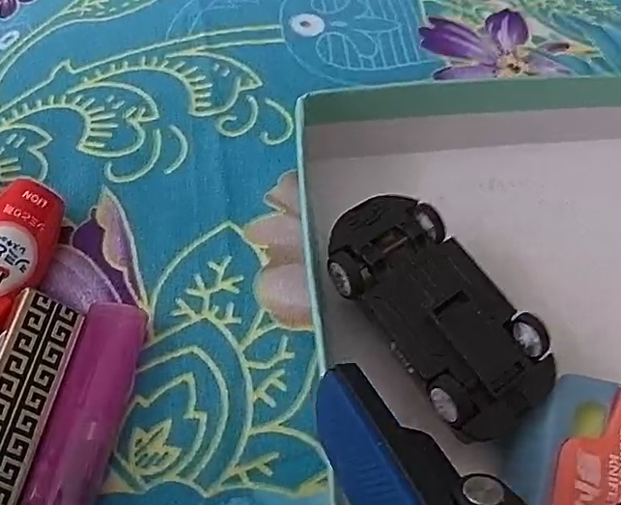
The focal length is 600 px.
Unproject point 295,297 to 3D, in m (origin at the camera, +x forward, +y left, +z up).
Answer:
(0.182, 0.005, -0.014)

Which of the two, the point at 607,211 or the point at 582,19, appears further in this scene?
the point at 582,19

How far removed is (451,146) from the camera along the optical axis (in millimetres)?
212

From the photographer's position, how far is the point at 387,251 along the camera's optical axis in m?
0.16

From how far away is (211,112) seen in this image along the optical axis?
0.725 feet

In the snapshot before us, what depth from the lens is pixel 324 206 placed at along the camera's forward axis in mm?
198

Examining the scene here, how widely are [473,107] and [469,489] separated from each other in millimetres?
147

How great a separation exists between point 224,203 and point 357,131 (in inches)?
2.06

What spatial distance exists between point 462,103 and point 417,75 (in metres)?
0.04

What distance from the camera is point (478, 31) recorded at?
0.25 m

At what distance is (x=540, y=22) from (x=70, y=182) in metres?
0.23

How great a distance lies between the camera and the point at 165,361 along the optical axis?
0.17 meters

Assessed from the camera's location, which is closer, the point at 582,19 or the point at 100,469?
the point at 100,469

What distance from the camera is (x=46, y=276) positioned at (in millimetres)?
182

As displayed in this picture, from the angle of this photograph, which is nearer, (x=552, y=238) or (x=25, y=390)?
(x=25, y=390)

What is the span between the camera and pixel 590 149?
218 millimetres

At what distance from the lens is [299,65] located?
23.7 centimetres

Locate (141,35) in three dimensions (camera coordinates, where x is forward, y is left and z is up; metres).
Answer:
(0.239, 0.071, 0.095)

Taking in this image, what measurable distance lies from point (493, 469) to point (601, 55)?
0.20 m

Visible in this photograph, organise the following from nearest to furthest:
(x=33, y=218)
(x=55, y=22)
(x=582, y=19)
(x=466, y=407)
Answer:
(x=466, y=407) < (x=33, y=218) < (x=55, y=22) < (x=582, y=19)

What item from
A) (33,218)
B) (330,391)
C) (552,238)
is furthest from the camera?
(552,238)

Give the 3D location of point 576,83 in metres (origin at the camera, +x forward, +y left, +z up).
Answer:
(0.200, -0.103, 0.058)

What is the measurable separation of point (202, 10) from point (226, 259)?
0.13 m
